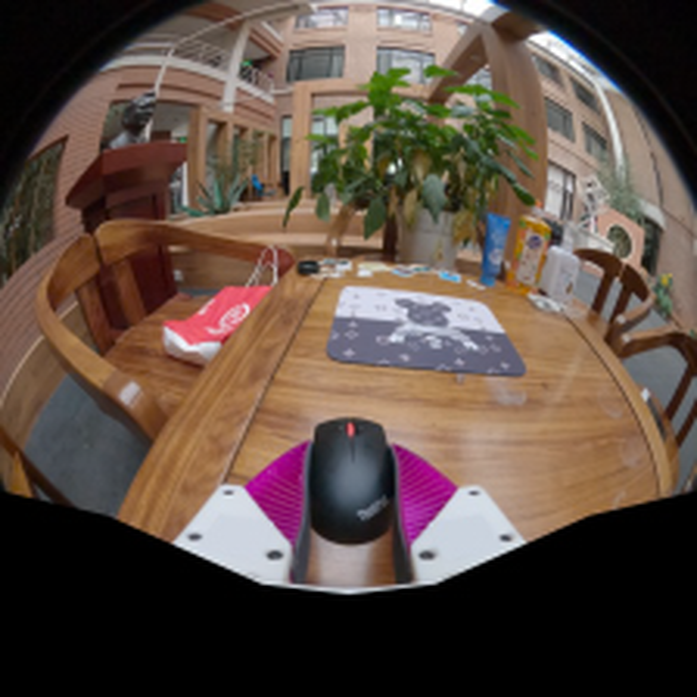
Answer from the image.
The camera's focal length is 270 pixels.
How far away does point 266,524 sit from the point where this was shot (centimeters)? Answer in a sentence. In camera coordinates, point 266,524 has a depth of 7.8 cm.
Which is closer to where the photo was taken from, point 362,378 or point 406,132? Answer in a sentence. Of point 362,378 and point 406,132, nearest the camera position is point 362,378.
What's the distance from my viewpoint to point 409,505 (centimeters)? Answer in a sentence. Point 409,505 has a depth from the camera of 9.3 cm.
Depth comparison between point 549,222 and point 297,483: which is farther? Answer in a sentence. Seen from the camera, of point 549,222 and point 297,483 the further one is point 549,222.
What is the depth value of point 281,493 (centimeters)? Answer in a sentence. The camera is separated from point 281,493 by 10.0 cm.
